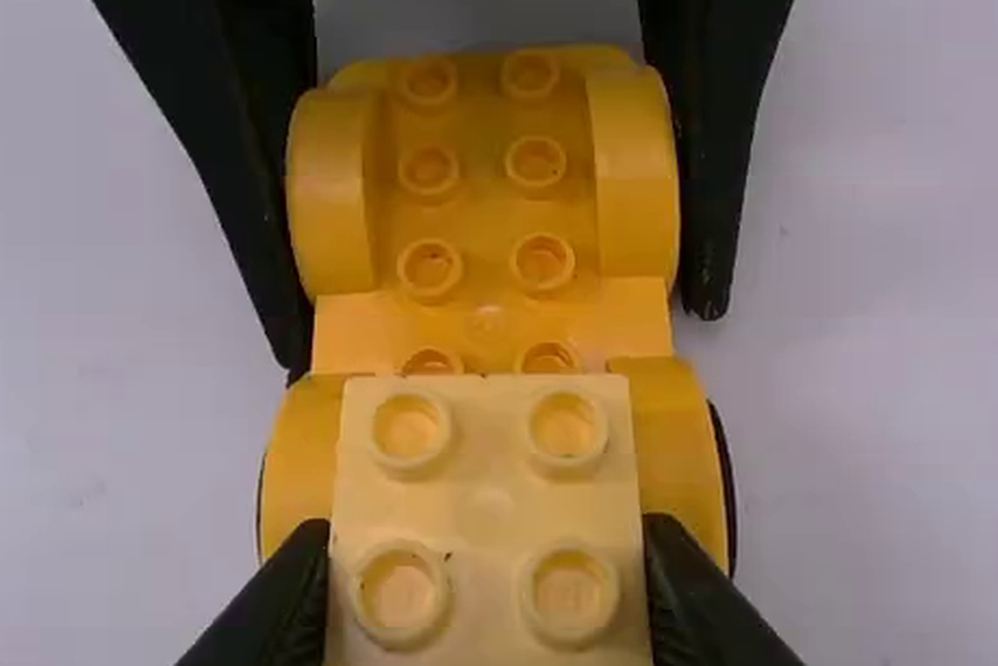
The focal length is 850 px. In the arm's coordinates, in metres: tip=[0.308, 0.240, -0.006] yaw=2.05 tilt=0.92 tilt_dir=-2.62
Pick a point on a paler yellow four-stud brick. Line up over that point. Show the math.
Paler yellow four-stud brick: pixel (487, 560)
Spot straight below the gripper: (499, 567)
Gap right in the picture ≈ 0.000 m
Gap up in the picture ≈ -0.001 m
Picture right, in the arm's axes = (cos(yaw), sin(yaw)) = (cos(2.05), sin(2.05)) = (-0.461, 0.887)
Picture up, in the arm's axes = (-sin(yaw), cos(yaw)) = (-0.887, -0.461)
Move = gap right · picture right + gap up · picture up = 0.000 · (-0.461, 0.887) + (-0.001) · (-0.887, -0.461) = (0.001, 0.000) m
Goal = tip + move = (0.308, 0.240) + (0.001, 0.000) = (0.309, 0.240) m
Length of the move = √(0.001² + 0.000²) = 0.001 m
Lined up before the move (within 0.02 m)? 0.001 < 0.02, so yes
